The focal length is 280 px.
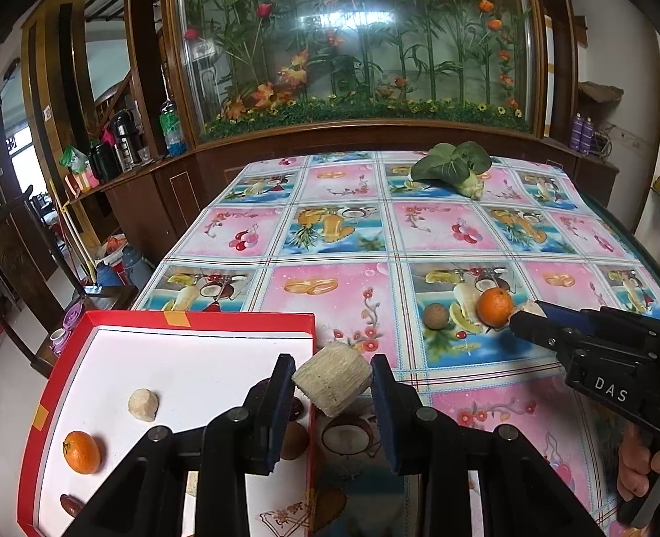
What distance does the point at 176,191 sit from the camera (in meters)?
1.258

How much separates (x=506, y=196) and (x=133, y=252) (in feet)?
5.604

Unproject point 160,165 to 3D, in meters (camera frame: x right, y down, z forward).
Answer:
(-0.838, -0.526, 1.130)

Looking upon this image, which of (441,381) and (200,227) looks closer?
(441,381)

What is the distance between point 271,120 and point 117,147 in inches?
38.21

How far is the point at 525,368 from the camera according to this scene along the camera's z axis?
0.568 feet

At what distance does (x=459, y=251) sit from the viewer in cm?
29.9

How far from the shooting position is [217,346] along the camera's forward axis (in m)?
0.214

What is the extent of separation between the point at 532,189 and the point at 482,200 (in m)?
0.167

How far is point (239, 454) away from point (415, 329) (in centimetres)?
18.7

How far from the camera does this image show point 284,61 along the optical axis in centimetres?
99.6

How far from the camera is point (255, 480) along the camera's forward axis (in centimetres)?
13.0

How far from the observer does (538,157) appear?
1071 millimetres

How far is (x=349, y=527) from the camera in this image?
0.107 meters

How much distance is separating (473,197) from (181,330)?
1.454ft

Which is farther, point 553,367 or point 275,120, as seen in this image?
point 275,120

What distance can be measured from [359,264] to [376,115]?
44.69 inches

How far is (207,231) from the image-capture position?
14.87 inches

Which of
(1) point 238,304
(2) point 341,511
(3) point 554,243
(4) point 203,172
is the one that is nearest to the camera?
(2) point 341,511

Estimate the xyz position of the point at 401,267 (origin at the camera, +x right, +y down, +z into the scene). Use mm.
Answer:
(74, -1, 284)

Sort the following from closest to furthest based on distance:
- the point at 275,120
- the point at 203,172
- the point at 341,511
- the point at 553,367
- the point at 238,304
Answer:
the point at 341,511 < the point at 553,367 < the point at 238,304 < the point at 275,120 < the point at 203,172

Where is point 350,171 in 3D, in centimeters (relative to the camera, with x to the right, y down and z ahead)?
(3.8, -18.5, 50.5)
